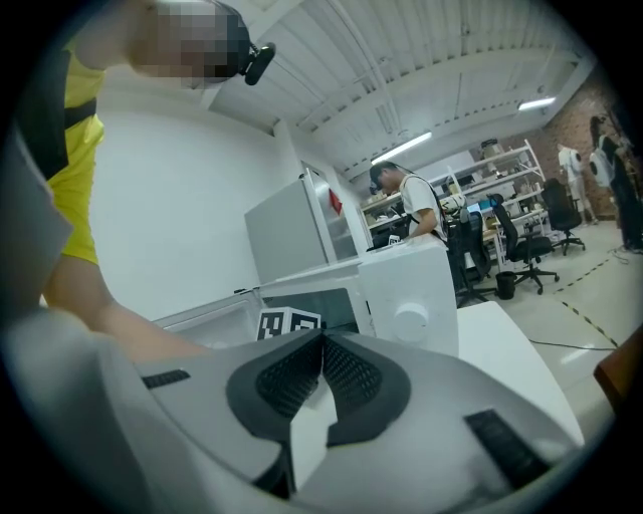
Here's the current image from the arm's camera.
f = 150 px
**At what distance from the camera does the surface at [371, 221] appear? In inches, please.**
129.5 inches

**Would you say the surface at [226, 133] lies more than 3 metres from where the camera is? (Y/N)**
N

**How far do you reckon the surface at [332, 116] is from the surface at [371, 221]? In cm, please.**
220.7 centimetres

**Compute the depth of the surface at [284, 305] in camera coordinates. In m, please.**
0.468 metres

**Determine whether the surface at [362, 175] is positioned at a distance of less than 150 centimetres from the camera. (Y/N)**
N

